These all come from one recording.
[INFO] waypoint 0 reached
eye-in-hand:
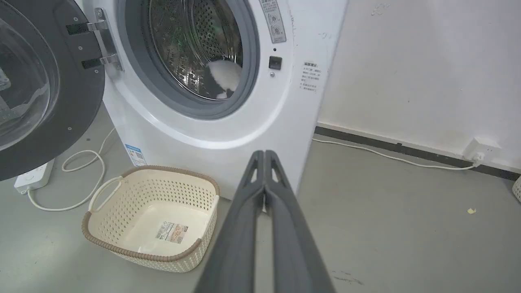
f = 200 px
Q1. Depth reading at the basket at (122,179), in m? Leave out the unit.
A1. 0.557

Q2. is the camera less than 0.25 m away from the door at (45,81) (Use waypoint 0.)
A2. no

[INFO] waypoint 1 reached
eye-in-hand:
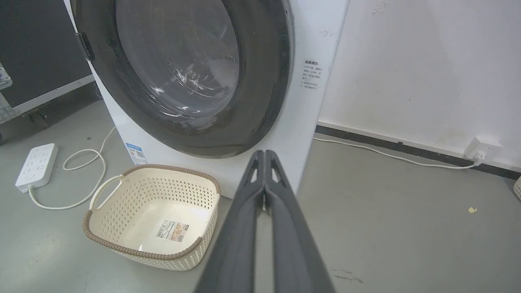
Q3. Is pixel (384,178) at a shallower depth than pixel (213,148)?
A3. no

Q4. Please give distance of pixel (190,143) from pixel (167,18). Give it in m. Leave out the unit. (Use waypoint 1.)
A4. 0.270

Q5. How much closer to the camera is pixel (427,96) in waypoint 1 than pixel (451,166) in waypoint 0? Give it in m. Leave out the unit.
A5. 0.112

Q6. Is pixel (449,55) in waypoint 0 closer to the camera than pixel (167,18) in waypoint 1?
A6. no

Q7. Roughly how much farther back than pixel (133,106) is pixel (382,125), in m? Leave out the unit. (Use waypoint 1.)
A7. 0.371

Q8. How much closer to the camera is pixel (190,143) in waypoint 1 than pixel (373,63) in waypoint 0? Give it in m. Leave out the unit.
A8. 0.263

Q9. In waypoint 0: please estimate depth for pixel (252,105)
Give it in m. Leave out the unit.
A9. 0.430

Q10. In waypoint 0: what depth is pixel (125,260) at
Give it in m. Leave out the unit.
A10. 0.524

